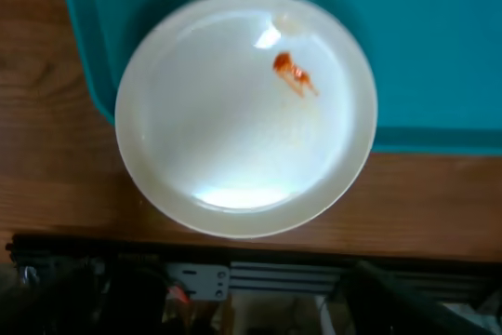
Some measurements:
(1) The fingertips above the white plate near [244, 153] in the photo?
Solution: Nope
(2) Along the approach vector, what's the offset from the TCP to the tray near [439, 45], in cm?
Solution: 15.8 cm
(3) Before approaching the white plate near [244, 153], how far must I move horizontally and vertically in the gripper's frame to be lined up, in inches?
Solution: Right 0.7 in / down 1.2 in
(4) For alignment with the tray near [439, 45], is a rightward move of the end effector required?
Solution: Yep
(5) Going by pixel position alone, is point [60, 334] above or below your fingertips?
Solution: Below
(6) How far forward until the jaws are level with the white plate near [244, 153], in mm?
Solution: 167 mm
